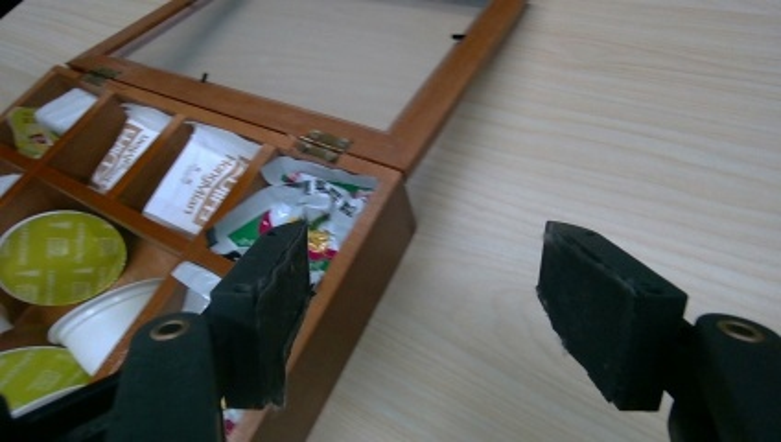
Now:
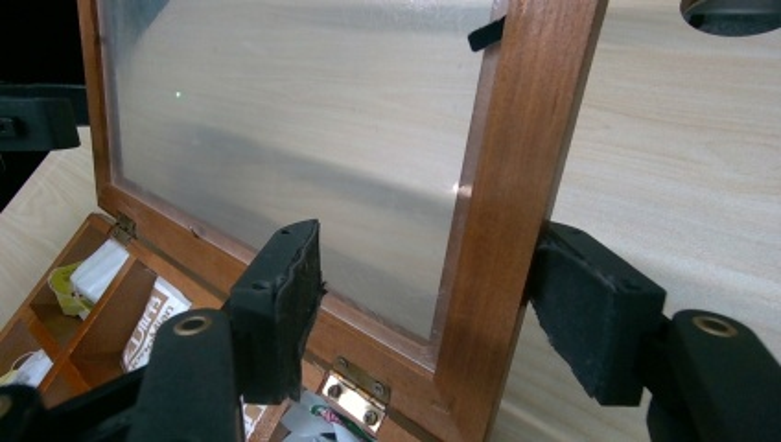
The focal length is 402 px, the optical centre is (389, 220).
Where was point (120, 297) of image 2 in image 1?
[96, 124]
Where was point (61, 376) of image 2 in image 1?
[38, 178]
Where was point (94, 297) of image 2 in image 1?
[65, 127]
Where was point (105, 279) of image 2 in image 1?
[76, 115]
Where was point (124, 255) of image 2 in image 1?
[94, 99]
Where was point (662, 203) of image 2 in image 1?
[537, 77]
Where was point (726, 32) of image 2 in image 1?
out of view
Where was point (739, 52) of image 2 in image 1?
out of view
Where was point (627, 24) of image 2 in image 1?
out of view
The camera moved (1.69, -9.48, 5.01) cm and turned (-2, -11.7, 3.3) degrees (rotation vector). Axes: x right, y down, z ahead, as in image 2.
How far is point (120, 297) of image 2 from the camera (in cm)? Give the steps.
Match in image 1: (96, 124)
Lens distortion: small
Corrected for the turn = (96, 124) rotated by (2, 11.7, -3.3) degrees = (200, 134)
Shift in y = 134 - 297 = -163 px
Pixels from centre = 134 - 220 = -86 px
Depth = (focal length * move down - pixels from centre * move ahead) / shift = (402 * (-9.48) - (-86) * 5.01) / (-163) = (-3810.96 - (-430.86)) / (-163) = -3380.1 / (-163) = 20.7 cm
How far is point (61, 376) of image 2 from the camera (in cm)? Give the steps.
Match in image 1: (38, 178)
Lens distortion: small
Corrected for the turn = (38, 178) rotated by (2, 11.7, -3.3) degrees = (160, 186)
Shift in y = 186 - 376 = -190 px
Pixels from centre = 186 - 220 = -34 px
Depth = (focal length * move down - pixels from centre * move ahead) / shift = (402 * (-9.48) - (-34) * 5.01) / (-190) = (-3810.96 - (-170.34)) / (-190) = -3640.62 / (-190) = 19.2 cm
